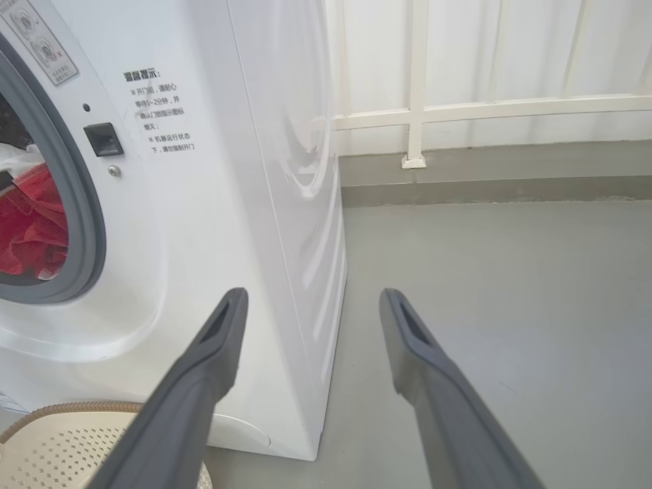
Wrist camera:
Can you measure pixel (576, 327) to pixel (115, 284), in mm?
Approximately 673 millimeters.
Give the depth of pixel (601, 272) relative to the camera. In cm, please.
Depth: 65.6 centimeters.
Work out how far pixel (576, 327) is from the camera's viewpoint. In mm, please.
562 millimeters from the camera.
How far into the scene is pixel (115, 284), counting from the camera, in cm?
It's about 29.5 centimeters away.
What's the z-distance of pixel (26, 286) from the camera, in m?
Maybe 0.320 meters.
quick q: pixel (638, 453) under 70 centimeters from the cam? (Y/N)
Y
